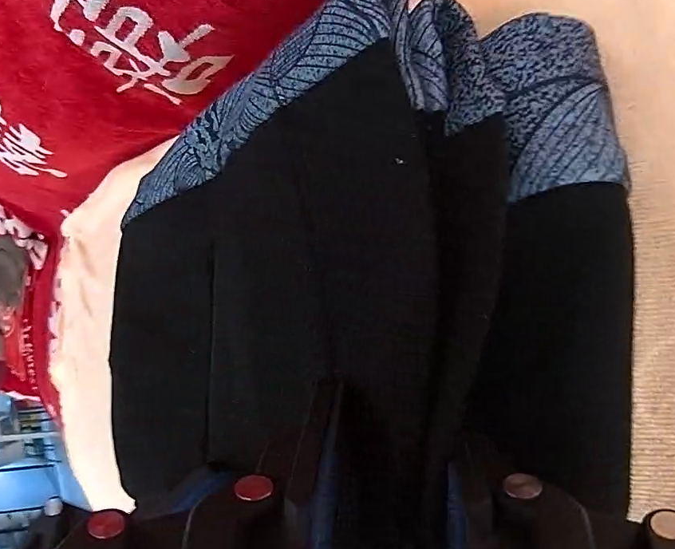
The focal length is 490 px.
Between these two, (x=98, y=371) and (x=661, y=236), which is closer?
(x=661, y=236)

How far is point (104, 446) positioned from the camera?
54.0 cm

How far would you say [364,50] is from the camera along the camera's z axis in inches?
4.59

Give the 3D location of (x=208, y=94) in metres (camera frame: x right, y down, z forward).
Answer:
(-0.090, -0.122, 0.315)

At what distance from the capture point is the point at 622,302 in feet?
0.314

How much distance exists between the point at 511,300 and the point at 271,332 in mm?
64

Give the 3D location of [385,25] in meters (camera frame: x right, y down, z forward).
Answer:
(0.011, -0.062, 0.111)

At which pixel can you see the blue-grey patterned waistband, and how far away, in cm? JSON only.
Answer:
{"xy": [429, 61], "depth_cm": 11.1}

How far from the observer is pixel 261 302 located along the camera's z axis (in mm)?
136

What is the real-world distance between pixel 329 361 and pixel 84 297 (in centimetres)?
59.3

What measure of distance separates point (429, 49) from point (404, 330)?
2.67 inches

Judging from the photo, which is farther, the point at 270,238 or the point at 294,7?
the point at 294,7

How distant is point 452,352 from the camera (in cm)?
10.0

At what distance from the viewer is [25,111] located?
0.393 m

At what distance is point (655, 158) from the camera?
102 mm

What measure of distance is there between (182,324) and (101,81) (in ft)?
0.851

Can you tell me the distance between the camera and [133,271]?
0.223m

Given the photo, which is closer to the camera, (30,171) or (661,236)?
(661,236)
